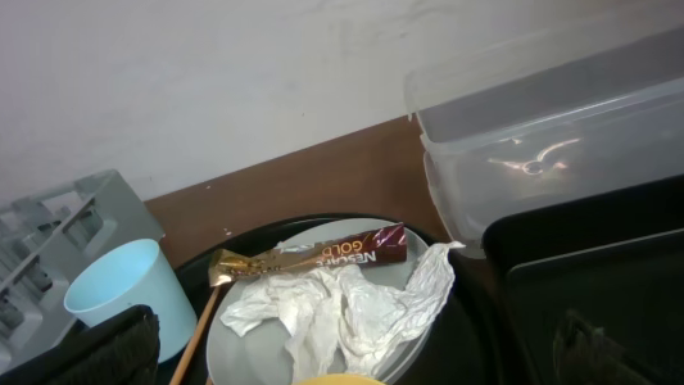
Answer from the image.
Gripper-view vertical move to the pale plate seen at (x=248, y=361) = down
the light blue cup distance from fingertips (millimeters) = 324
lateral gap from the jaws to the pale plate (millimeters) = left: 83
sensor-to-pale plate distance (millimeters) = 320
